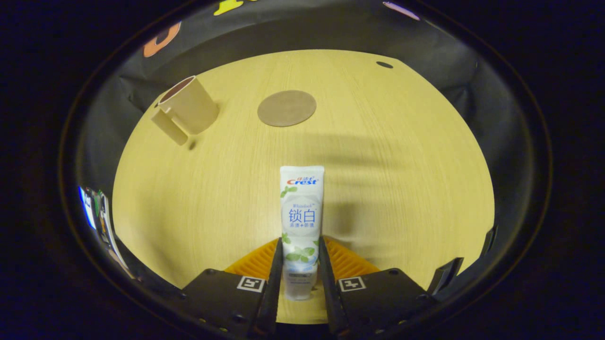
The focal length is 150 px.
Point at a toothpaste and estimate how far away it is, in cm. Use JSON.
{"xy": [301, 222], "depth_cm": 11.7}
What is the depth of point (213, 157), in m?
0.22
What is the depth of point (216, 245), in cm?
16.7
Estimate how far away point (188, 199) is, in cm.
19.4
